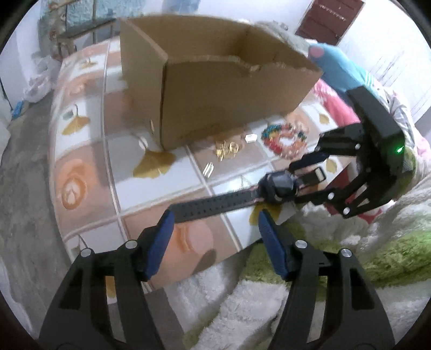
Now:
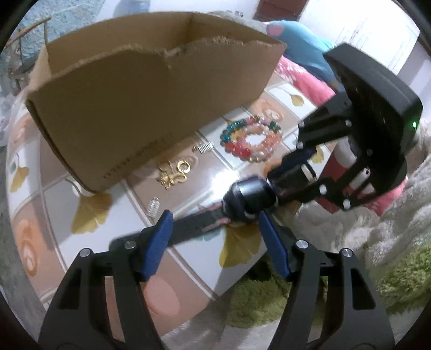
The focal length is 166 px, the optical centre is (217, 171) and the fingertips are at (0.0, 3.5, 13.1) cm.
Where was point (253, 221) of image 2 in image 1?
[279, 202]
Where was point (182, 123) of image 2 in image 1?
[237, 116]
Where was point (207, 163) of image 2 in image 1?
[250, 149]
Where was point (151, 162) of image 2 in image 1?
[210, 138]
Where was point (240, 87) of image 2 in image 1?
[283, 99]
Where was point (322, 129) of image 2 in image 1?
[337, 143]
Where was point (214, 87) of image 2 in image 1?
[266, 95]
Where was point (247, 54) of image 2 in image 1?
[295, 77]
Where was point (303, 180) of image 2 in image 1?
[316, 180]
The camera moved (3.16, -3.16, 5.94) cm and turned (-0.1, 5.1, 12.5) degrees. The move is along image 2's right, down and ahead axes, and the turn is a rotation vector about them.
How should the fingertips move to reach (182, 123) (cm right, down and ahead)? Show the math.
In image 1: (237, 116)
Lens distortion: too large to triangulate
Estimated depth ≈ 17.0 cm
Right of the camera ≈ -3.8 cm
Down from the camera ≈ -5.2 cm
Offset = (right, down, depth) - fingertips = (-3.8, -5.2, 17.0) - (0.0, 3.5, 13.1) = (-3.8, -8.7, 3.9) cm
If I closed now, would that point be between the fingertips? no
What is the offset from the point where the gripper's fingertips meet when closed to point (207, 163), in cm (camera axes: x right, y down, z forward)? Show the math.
In image 1: (250, 149)
Lens distortion: small
With the camera's turn undone = (250, 149) rotated by (0.1, -5.1, -12.5) degrees = (230, 144)
Shift in x = 230 - 207 = 23 px
Pixels from centre = 230 - 217 = 13 px
Depth = (focal length × move right - pixels from centre × move ahead) / shift = (166 × 3.16 - 13 × 5.94) / 23 = (524.56 - 77.22) / 23 = 447.34 / 23 = 19.4 cm
Right of the camera = (x - centre x) × depth / focal length = (207 - 217) × 19.4 / 166 = -1.2 cm
Down from the camera = (y - centre y) × depth / focal length = (163 - 171) × 19.4 / 166 = -0.9 cm
Offset = (right, down, depth) - fingertips = (-1.2, -0.9, 19.4) - (0.0, 3.5, 13.1) = (-1.2, -4.4, 6.3) cm
If I closed now, would that point be between the fingertips? no
